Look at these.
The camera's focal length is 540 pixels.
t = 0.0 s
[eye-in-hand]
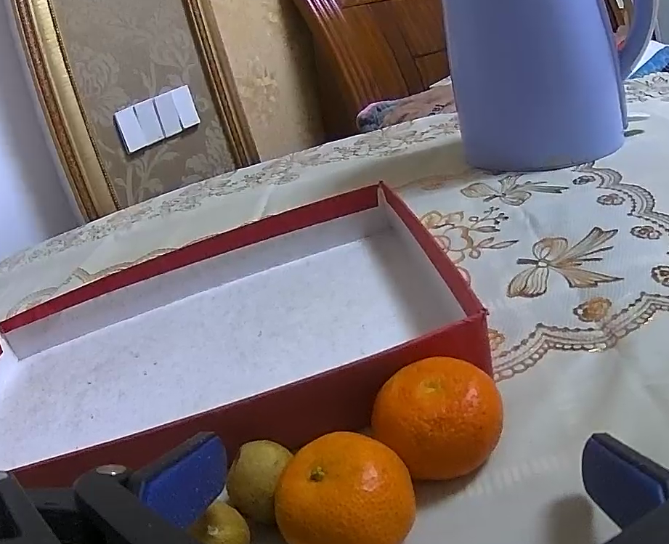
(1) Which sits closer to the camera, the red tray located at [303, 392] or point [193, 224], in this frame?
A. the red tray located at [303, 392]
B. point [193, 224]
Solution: A. the red tray located at [303, 392]
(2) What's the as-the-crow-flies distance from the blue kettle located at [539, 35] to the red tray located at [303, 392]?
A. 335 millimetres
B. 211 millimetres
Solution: A. 335 millimetres
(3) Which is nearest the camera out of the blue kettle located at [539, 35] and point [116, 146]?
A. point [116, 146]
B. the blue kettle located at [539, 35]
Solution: B. the blue kettle located at [539, 35]
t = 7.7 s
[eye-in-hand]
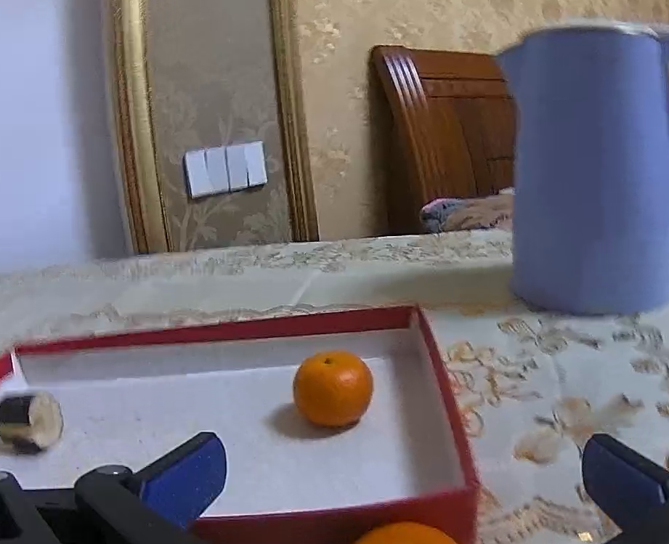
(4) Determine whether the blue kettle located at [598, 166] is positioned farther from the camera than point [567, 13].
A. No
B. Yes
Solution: A. No
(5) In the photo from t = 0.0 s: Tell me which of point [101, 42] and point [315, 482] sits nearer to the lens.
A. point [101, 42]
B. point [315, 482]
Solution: B. point [315, 482]
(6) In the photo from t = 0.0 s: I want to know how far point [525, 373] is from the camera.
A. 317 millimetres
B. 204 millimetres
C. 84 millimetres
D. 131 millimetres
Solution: B. 204 millimetres
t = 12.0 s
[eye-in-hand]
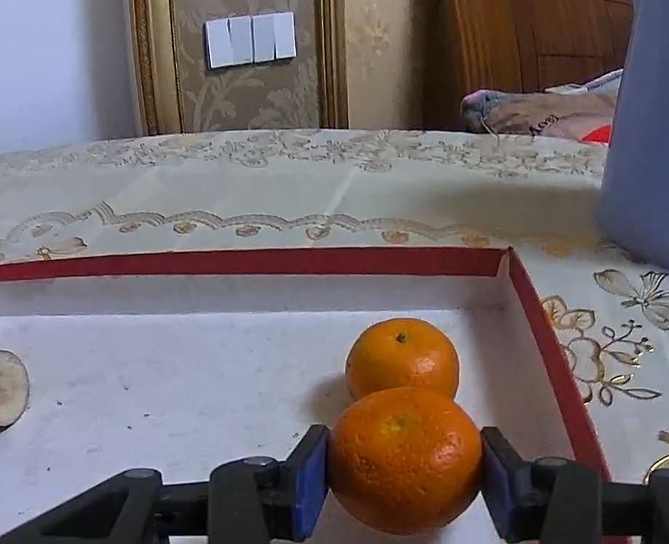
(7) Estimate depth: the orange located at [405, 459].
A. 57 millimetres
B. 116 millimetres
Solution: B. 116 millimetres
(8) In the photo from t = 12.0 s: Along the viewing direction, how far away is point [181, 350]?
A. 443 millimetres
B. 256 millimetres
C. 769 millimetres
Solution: B. 256 millimetres
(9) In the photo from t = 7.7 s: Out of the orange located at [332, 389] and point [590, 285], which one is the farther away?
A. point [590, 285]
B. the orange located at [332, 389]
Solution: A. point [590, 285]
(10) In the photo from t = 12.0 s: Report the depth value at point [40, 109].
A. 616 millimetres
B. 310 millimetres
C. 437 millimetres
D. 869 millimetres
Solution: D. 869 millimetres
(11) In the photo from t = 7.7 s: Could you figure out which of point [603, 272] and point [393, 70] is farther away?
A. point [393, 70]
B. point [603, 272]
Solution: A. point [393, 70]
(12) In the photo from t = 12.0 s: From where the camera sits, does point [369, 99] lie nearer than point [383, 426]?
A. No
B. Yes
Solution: A. No
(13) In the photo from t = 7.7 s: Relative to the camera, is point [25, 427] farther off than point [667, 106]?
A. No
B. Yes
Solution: A. No
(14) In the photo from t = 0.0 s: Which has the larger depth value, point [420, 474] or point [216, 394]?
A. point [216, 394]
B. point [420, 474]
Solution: A. point [216, 394]
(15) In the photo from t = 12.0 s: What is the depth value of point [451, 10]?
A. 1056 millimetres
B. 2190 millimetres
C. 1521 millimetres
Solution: A. 1056 millimetres
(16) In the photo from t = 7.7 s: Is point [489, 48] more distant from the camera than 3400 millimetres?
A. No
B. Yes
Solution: A. No
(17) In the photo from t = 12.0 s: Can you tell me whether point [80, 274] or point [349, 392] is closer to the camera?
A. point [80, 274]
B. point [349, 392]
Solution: B. point [349, 392]
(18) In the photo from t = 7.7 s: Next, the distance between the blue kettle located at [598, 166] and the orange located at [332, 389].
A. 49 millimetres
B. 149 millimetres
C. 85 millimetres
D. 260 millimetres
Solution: D. 260 millimetres
